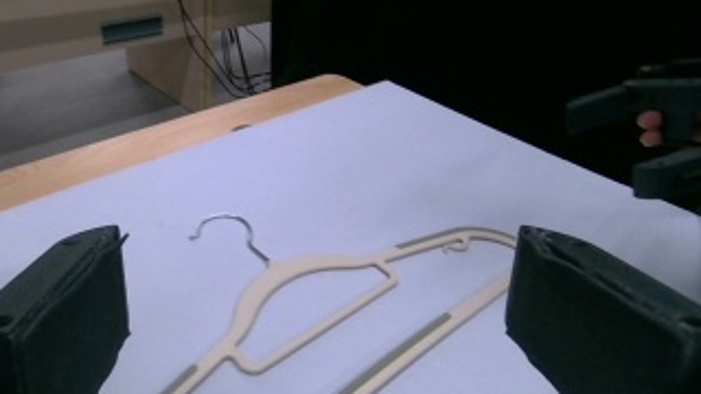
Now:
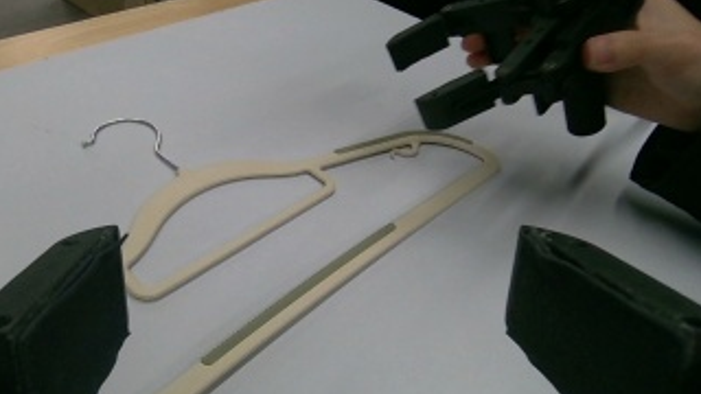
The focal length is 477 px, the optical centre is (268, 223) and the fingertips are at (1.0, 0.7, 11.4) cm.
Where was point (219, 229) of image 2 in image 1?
[305, 315]
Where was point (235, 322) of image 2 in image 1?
out of view
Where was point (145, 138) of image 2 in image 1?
[240, 233]
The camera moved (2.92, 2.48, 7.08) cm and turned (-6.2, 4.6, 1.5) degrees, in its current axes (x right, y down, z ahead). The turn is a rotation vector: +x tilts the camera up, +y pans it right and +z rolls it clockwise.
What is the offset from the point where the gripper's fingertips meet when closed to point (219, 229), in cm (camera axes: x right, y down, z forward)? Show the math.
Match in image 1: (305, 315)
Lens distortion: small
Without the rotation = (305, 315) rotated by (6.2, -4.6, -1.5) degrees = (268, 262)
Shift in x = 268 − 219 = 49 px
Pixels from centre = 268 − 268 = 0 px
Depth = (focal length × move right − pixels from centre × move ahead) / shift = (477 × 2.92 − 0 × 7.08) / 49 = (1392.84 − 0) / 49 = 1392.84 / 49 = 28.4 cm
Right of the camera = (x − centre x) × depth / focal length = (219 − 268) × 28.4 / 477 = -2.9 cm
Down from the camera = (y − centre y) × depth / focal length = (229 − 223) × 28.4 / 477 = 0.4 cm
Offset = (right, down, depth) − fingertips = (-2.9, 0.4, 28.4) − (1.0, 0.7, 11.4) = (-3.9, -0.3, 17.0) cm
If I closed now, would that point be between the fingertips? no
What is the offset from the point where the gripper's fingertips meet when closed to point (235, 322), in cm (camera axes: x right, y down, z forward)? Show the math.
Match in image 1: out of view, so can't triangulate
Estimated depth ≈ 24.0 cm
Right of the camera = (x − centre x) × depth / focal length = (235 − 268) × 24.0 / 477 = -1.7 cm
Down from the camera = (y − centre y) × depth / focal length = (322 − 223) × 24.0 / 477 = 5.0 cm
Offset = (right, down, depth) − fingertips = (-1.7, 5.0, 24.0) − (1.0, 0.7, 11.4) = (-2.7, 4.3, 12.6) cm
If I closed now, would that point be between the fingertips? no
